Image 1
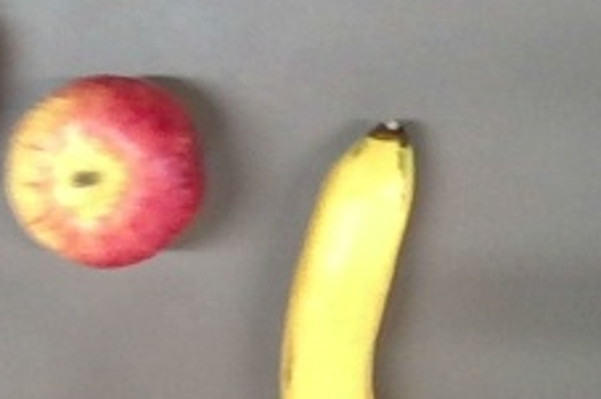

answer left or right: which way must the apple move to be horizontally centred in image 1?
Right
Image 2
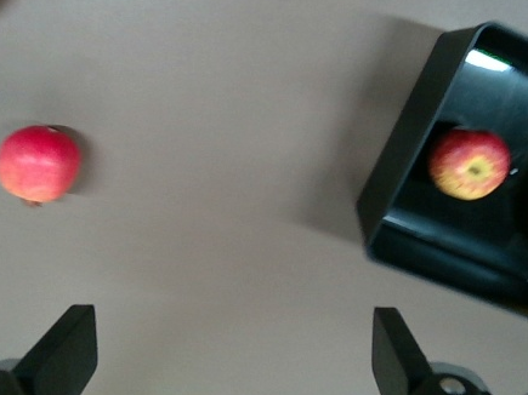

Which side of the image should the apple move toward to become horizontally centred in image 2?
Left
